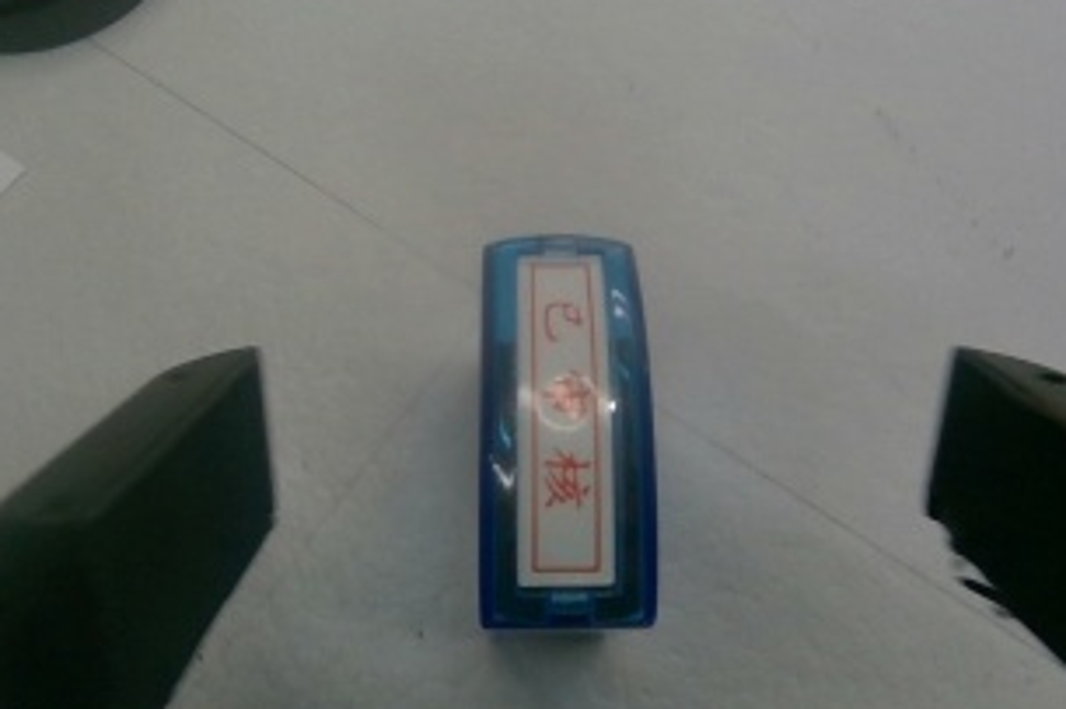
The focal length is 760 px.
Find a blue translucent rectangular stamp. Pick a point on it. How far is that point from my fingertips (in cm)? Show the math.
Where the fingertips would meet: pixel (590, 382), depth ≈ 11.2 cm
Blue translucent rectangular stamp: pixel (571, 536), depth ≈ 8.1 cm
Forward = object depth - fingertip depth = 8.1 - 11.2 = -3.1 cm
Right of the fingertips ≈ -0.4 cm
Down from the fingertips ≈ 1.5 cm
Straight-line distance = sqrt(forward^2 + right^2 + down^2) = sqrt((-3.1)^2 + (-0.4)^2 + 1.5^2) = 3.5 cm
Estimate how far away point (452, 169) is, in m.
0.162
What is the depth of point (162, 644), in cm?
6.9
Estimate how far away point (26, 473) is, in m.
0.138
